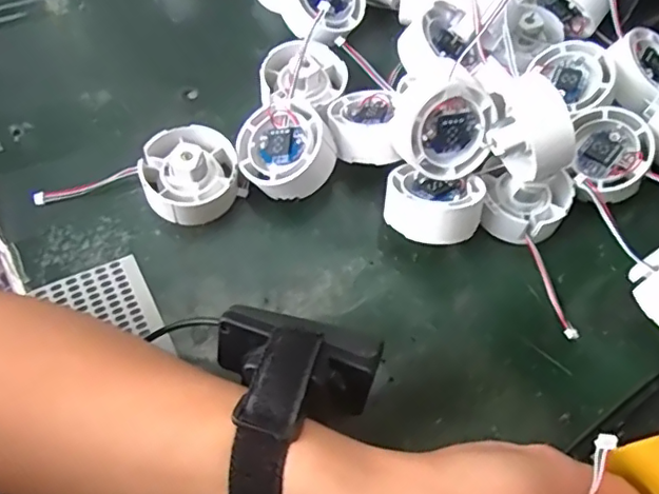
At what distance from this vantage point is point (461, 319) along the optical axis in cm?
32.1

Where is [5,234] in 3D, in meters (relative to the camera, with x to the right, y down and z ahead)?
(-0.180, -0.007, 0.330)

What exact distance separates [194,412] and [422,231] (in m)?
0.154

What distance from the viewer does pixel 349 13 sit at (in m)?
0.405

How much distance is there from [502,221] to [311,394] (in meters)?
0.171

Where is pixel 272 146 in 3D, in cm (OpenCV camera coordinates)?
(-3.3, -5.8, 34.1)

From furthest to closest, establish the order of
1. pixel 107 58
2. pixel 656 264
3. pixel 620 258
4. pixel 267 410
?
pixel 107 58
pixel 620 258
pixel 656 264
pixel 267 410

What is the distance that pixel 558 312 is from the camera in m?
0.321

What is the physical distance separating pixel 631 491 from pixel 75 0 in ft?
1.496

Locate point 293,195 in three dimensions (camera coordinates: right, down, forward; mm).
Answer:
(-21, -30, 342)

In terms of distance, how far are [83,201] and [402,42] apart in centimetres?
22.6

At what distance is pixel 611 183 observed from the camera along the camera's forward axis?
34.5 centimetres

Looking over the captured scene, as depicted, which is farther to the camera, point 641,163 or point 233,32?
point 233,32

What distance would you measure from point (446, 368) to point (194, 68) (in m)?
0.271

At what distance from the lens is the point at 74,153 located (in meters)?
0.368

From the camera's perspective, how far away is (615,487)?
0.810 feet

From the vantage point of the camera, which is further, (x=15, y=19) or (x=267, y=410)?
(x=15, y=19)

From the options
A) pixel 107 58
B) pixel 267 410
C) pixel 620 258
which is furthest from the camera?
pixel 107 58

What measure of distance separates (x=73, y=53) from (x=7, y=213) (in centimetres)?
12.5

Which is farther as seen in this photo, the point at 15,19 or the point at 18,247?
the point at 15,19

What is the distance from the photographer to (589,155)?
1.161 ft

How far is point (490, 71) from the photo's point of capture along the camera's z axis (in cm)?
35.2

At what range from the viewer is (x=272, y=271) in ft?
1.106
